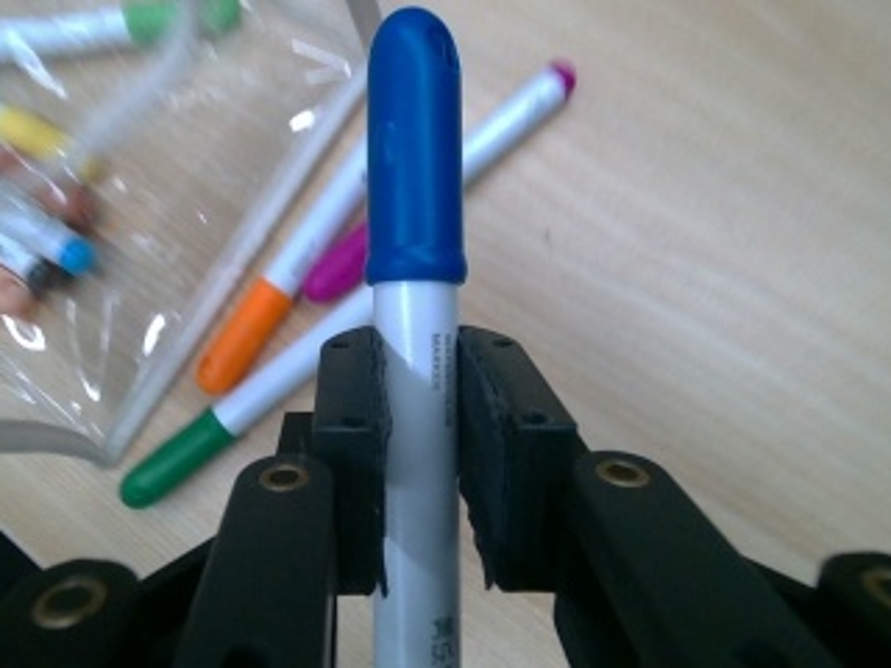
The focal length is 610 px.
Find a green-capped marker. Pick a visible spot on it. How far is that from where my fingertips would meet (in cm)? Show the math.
Where the fingertips would meet: at (411, 369), depth ≈ 11.2 cm
Green-capped marker: at (176, 466), depth ≈ 22.0 cm
Forward = object depth − fingertip depth = 22.0 − 11.2 = 10.8 cm
Right of the fingertips ≈ -7.7 cm
Down from the fingertips ≈ 4.2 cm
Total distance = √(forward² + right² + down²) = √(10.8² + (-7.7)² + 4.2²) = 13.9 cm
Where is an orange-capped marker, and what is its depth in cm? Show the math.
Pixel: (254, 327)
Edge pixels: (204, 391), (277, 286)
Apparent span = √((277 − 204)² + (391 − 286)²) = 128 px
Physical span ≈ 4.8 cm
Distance from the camera = focal length × physical span / apparent span = 610 × 4.8 / 128 = 22.9 cm
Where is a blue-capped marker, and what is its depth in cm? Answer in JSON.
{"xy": [416, 210], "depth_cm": 10.4}
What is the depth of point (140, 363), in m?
0.241
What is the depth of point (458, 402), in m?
0.109
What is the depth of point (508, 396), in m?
0.083
